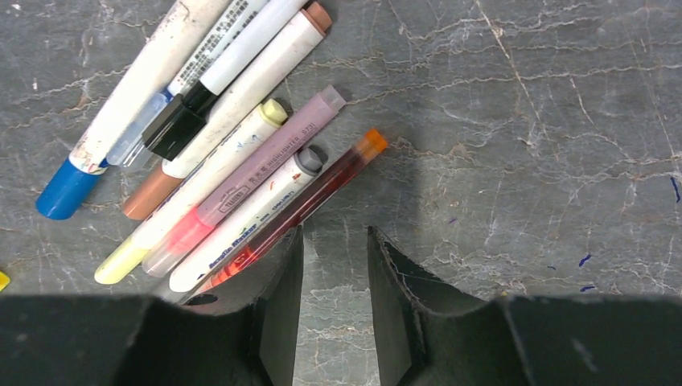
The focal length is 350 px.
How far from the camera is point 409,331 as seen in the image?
0.199ft

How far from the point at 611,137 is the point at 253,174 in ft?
0.47

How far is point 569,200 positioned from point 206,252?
15.8 cm

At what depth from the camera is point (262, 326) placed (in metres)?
0.07

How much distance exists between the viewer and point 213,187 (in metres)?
0.15

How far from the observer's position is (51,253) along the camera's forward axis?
17.8 cm

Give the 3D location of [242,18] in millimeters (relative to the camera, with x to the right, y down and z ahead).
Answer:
(-36, -66, 129)

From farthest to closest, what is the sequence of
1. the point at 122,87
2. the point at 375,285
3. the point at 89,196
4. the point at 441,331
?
1. the point at 89,196
2. the point at 122,87
3. the point at 375,285
4. the point at 441,331

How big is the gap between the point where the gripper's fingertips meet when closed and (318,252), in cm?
1.7

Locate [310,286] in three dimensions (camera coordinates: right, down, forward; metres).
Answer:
(-0.013, 0.044, 0.165)

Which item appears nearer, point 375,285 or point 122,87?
point 375,285

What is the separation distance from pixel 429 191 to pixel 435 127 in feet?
0.09

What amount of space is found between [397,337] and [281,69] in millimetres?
108

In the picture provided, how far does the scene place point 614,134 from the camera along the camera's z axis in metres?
0.13

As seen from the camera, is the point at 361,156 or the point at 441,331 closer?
the point at 441,331

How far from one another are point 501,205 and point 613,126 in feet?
0.17

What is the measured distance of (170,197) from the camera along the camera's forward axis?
0.15m

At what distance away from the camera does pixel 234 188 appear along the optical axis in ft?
0.48

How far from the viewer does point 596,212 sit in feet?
0.47

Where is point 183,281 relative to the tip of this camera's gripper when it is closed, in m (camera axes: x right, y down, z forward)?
(-0.072, 0.024, 0.013)

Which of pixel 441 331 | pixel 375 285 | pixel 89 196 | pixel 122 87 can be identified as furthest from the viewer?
pixel 89 196

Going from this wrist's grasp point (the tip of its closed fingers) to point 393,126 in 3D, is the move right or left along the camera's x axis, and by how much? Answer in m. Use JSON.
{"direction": "right", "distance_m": 0.024}

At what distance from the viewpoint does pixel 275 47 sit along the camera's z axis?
131mm

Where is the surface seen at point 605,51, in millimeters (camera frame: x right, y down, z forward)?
(99, -53, 128)

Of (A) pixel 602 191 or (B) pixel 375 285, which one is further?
(A) pixel 602 191

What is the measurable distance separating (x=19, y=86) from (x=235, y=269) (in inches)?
5.10

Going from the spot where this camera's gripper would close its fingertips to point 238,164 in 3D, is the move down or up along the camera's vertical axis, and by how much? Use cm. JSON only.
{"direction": "up", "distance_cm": 2.9}
